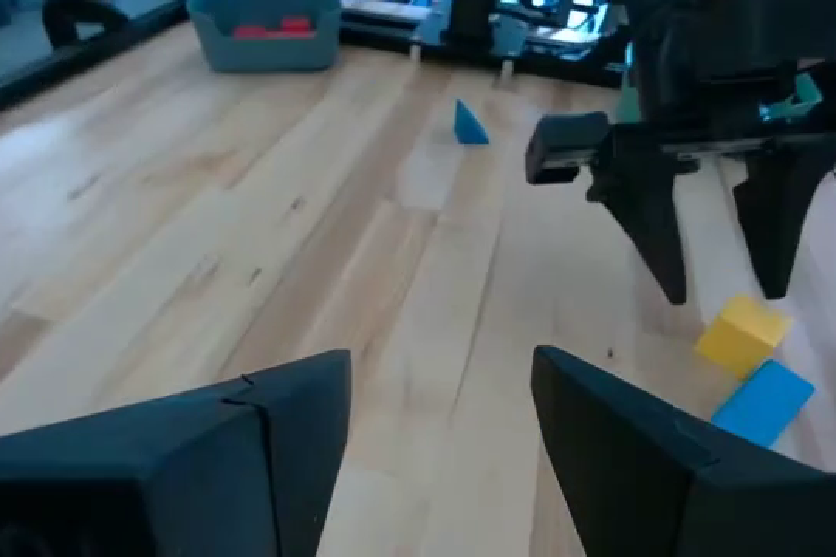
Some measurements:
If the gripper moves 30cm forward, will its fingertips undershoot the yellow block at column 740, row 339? nope
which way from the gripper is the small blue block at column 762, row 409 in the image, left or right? right
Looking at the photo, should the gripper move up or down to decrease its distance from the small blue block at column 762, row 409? down
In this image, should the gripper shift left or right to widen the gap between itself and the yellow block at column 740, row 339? left
